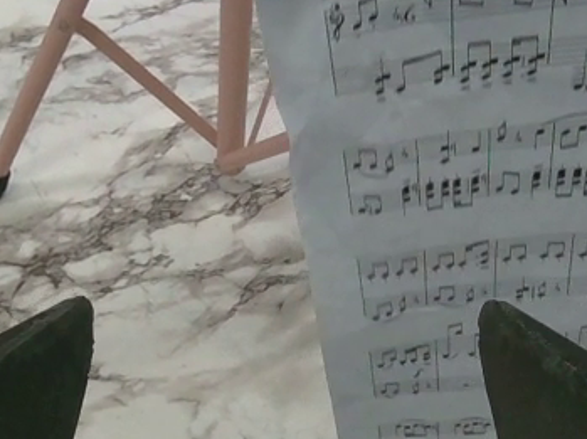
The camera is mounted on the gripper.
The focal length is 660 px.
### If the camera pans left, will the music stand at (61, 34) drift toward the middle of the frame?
Yes

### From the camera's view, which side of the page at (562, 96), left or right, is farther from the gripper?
Right

